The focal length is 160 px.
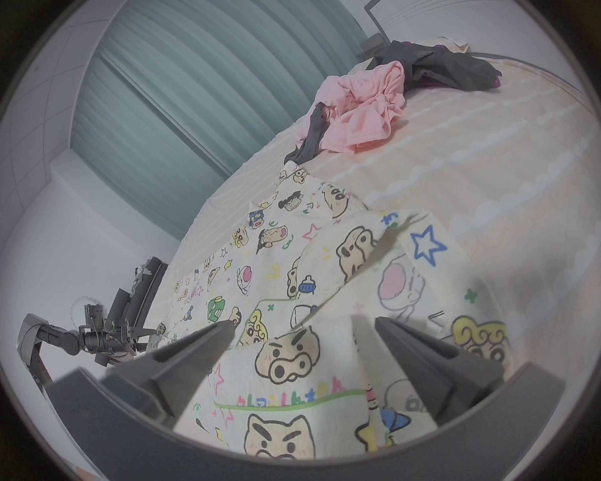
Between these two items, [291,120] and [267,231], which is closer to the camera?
[267,231]

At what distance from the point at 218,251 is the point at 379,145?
1.242ft

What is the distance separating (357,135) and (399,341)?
261 mm

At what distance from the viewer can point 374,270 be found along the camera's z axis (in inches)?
4.85

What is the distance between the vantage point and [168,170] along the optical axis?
1.41 m

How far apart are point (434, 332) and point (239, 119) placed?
1658mm

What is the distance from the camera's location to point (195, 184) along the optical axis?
5.155 feet

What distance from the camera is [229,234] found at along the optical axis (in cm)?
37.3

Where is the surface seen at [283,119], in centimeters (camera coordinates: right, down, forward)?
(-13.5, -102.4, 117.8)

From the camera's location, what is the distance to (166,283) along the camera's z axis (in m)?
0.64

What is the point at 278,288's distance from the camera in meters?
0.17

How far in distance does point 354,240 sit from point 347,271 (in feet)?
0.08

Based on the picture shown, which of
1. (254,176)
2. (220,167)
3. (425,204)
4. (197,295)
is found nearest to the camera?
(425,204)

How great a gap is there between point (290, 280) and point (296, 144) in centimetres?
35.2

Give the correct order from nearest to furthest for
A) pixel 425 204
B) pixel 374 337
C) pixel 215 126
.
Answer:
pixel 374 337 < pixel 425 204 < pixel 215 126

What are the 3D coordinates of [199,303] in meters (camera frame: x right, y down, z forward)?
(-0.193, 0.123, 0.272)

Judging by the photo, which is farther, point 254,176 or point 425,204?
point 254,176

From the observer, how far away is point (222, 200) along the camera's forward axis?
759 millimetres

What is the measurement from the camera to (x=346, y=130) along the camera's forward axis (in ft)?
0.78

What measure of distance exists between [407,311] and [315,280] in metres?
0.08

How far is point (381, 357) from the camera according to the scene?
0.277 ft

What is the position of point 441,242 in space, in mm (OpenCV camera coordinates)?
(90, 1, 83)

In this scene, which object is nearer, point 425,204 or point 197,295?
point 425,204
